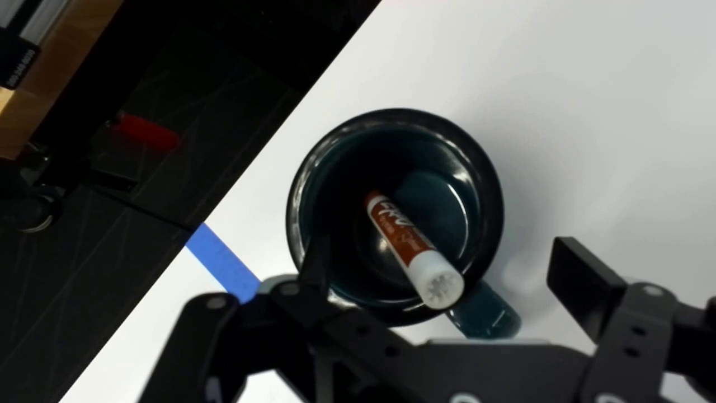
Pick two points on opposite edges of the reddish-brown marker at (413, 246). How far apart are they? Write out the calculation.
Actual size ~ 1.8 cm
Endpoints: (397, 261), (425, 236)
Size in pixels = sqrt((425 - 397)**2 + (261 - 236)**2) = 38 px
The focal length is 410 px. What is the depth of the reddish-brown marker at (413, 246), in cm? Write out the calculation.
Depth = focal length * actual size / size in pixels = 410 * 1.8 / 38 = 19.4 cm
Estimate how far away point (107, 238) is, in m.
1.391
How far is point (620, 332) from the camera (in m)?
0.090
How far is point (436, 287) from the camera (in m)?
0.166
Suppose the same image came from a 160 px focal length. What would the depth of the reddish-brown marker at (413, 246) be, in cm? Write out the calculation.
Depth = focal length * actual size / size in pixels = 160 * 1.8 / 38 = 7.6 cm
